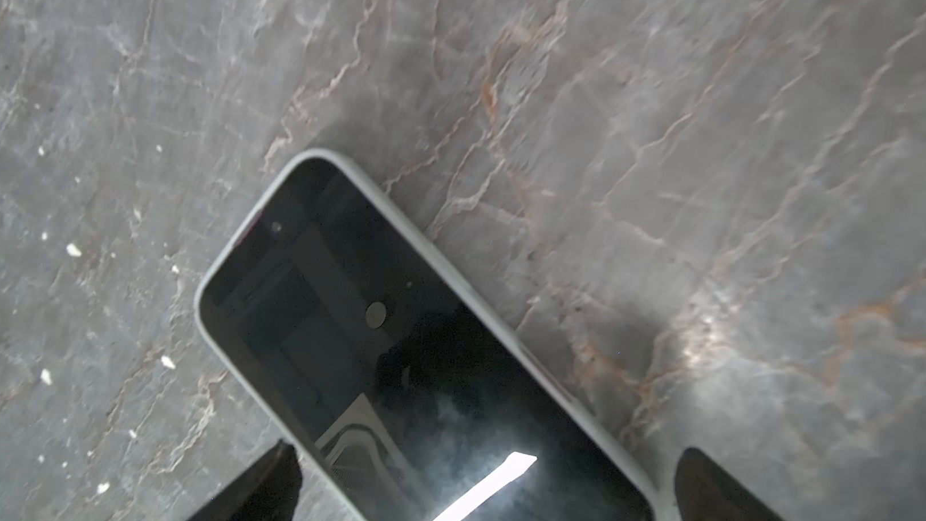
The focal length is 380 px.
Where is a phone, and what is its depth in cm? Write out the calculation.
Position in the image: (483, 476)
Edge pixels: (331, 485), (504, 323)
Size in the image = √((504 - 331)² + (485 - 323)²) = 237 px
True size ≈ 7.6 cm
Distance from the camera = focal length · true size / size in the image = 380 · 7.6 / 237 = 12.2 cm
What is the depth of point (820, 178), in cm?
10.4
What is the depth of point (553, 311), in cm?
11.8
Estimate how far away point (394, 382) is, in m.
0.119
